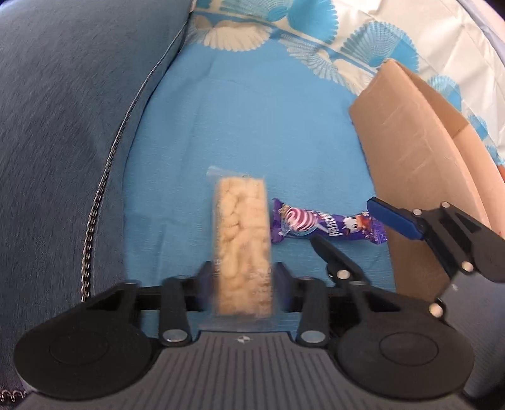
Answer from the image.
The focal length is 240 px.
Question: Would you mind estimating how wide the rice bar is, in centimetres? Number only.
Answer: 3.5

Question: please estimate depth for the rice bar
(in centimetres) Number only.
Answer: 14.0

